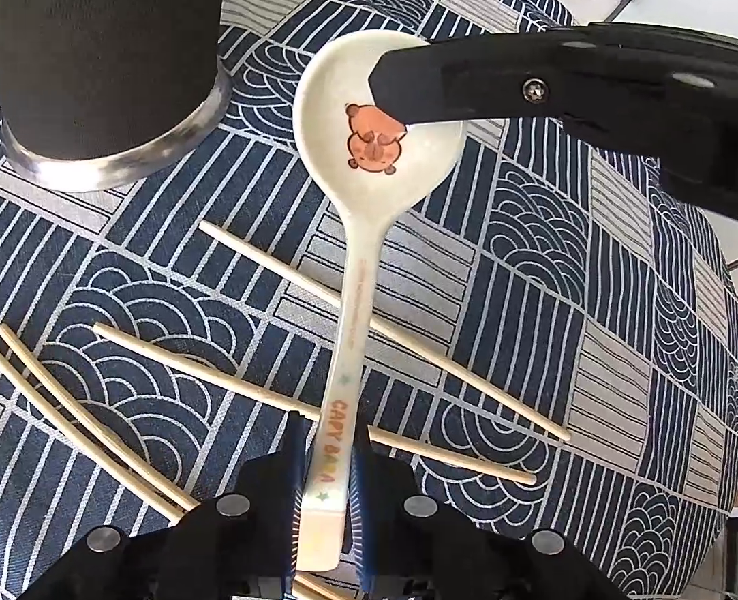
(1) Is point x=158, y=307 more remote from the camera than point x=632, y=261? Answer yes or no.
Solution: No.
(2) Which is nearer to us in this shot, point x=65, y=218 or point x=525, y=256?
Solution: Point x=65, y=218.
(3) How far away does point x=189, y=181 sit from the point where this was shot?
Solution: 15.8 centimetres.
(4) Distance from point x=173, y=3 to point x=144, y=44?
Solution: 1.7 centimetres.
(5) please estimate depth for point x=144, y=44
Solution: 10.4 centimetres.
(6) Give me the direct distance from point x=189, y=181 to point x=65, y=218.
Solution: 5.5 centimetres.
